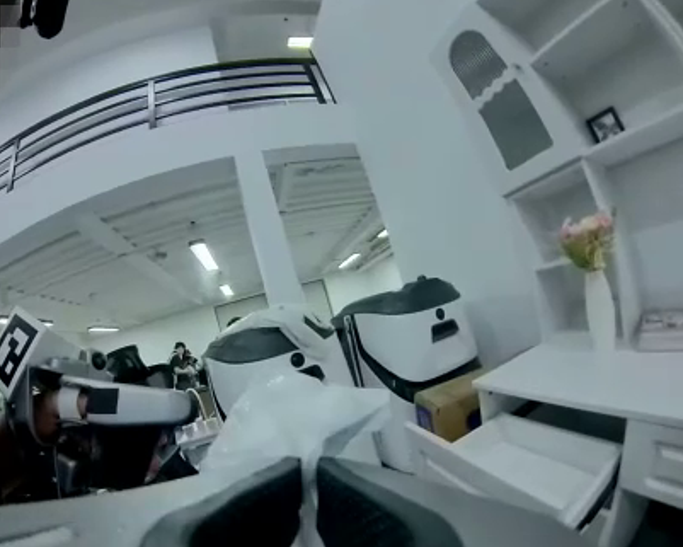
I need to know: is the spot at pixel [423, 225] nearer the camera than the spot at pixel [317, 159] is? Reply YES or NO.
YES.

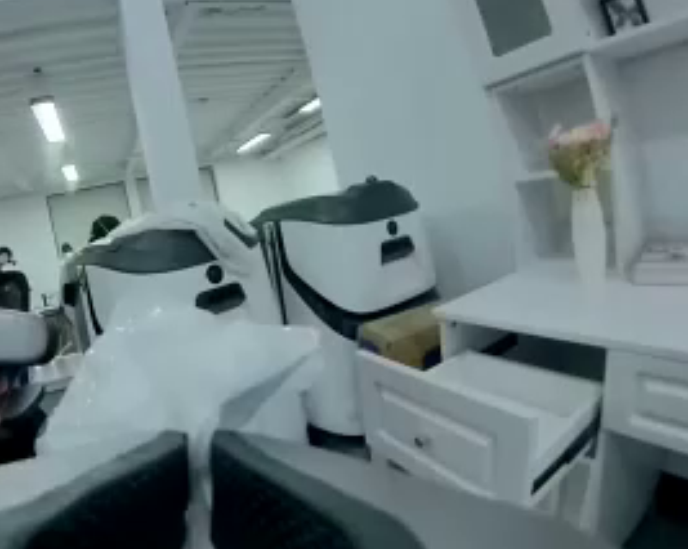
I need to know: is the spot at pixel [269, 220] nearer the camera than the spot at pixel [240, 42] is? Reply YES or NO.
YES.

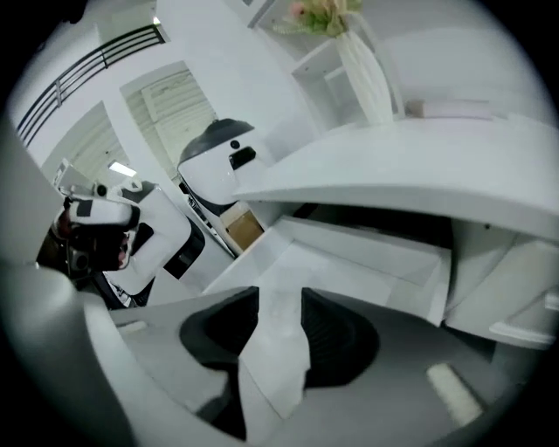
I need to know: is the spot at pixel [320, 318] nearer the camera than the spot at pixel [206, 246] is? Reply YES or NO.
YES.

